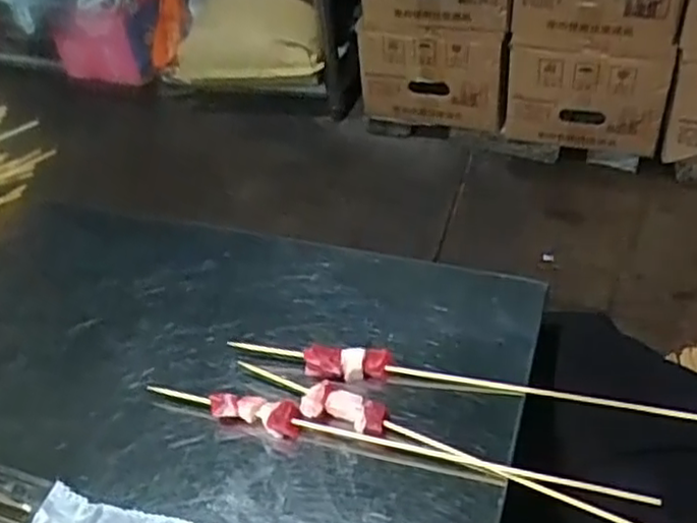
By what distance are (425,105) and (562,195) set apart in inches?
13.68

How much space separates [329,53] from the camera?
1.52 m

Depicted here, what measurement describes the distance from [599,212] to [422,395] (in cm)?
119.1

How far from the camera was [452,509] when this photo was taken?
37.5 centimetres

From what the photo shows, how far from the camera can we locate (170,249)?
0.56 metres

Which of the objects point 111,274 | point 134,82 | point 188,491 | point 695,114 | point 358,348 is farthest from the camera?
point 134,82

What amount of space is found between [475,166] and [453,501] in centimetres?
116.9

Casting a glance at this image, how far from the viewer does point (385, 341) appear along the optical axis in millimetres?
462

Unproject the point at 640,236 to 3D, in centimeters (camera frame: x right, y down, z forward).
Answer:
(57.4, -4.9, 138.5)

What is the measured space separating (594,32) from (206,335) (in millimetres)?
1160

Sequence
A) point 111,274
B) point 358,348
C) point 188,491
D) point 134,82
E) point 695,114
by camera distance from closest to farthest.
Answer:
point 188,491
point 358,348
point 111,274
point 695,114
point 134,82

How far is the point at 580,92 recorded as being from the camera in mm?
1366

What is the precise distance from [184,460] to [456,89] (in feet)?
3.84

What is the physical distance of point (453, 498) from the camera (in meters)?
0.38

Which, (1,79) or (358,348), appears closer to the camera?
(358,348)

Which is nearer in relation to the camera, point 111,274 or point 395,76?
point 111,274

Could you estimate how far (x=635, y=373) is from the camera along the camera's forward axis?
474 millimetres

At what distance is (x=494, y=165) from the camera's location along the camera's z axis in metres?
1.48

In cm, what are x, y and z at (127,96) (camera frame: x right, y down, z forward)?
(-51.7, -38.8, 167.7)

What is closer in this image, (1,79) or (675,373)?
(675,373)

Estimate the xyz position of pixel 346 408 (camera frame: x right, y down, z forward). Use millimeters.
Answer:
(-1, 86, 418)

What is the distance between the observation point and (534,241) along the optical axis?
1.56 metres

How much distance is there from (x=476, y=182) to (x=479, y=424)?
1.14 meters
